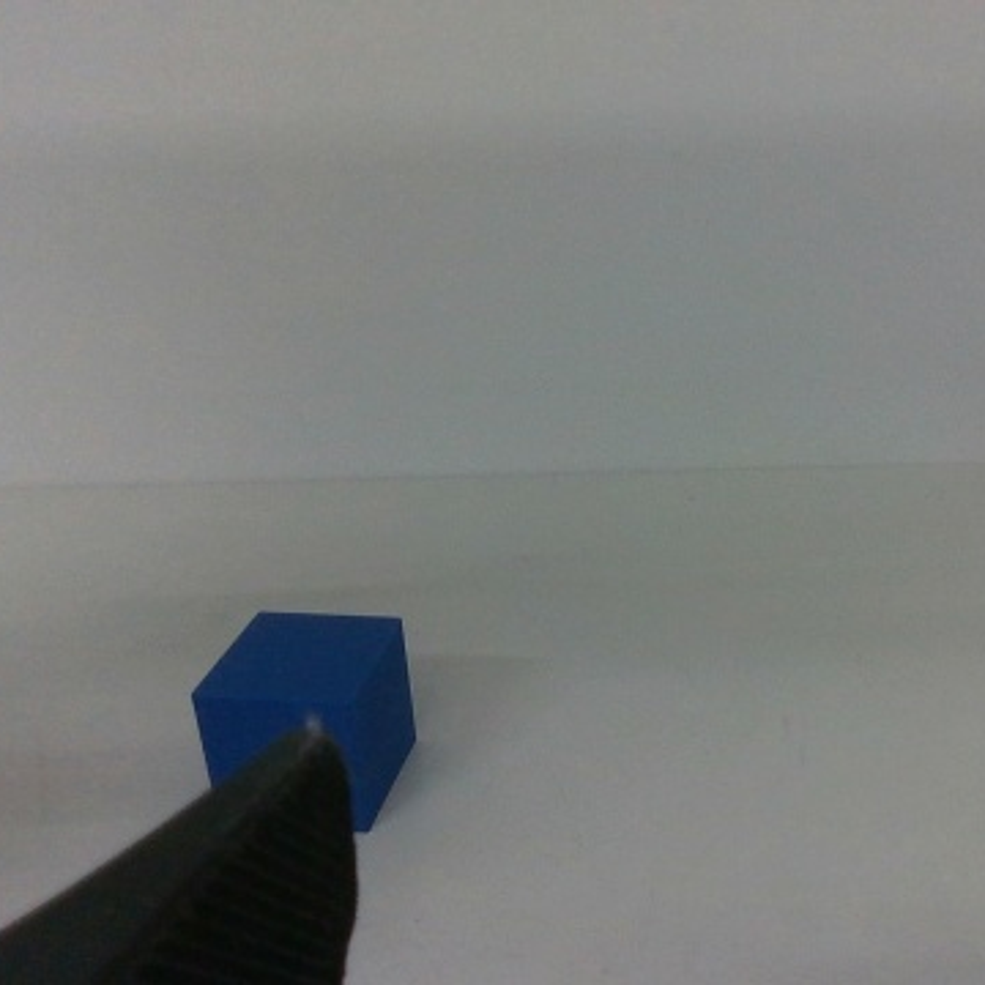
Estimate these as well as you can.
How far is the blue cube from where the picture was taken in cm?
39.4

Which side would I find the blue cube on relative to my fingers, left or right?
left

